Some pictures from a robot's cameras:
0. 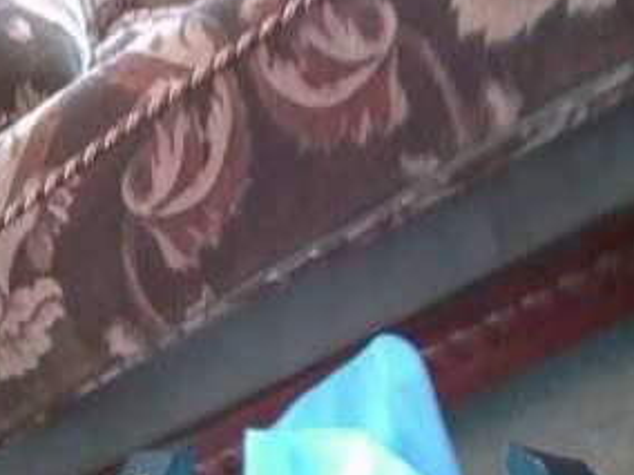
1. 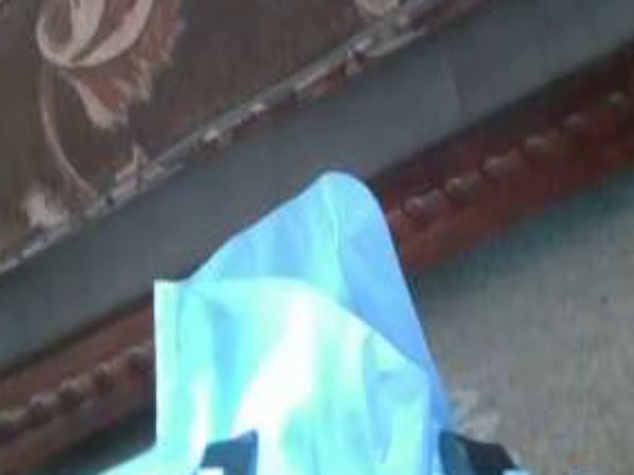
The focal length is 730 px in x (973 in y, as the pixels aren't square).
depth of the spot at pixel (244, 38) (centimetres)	58.5
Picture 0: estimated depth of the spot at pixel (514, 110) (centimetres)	63.8
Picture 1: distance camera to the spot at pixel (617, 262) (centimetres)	74.4
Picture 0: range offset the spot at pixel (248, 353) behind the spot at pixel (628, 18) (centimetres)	17.7
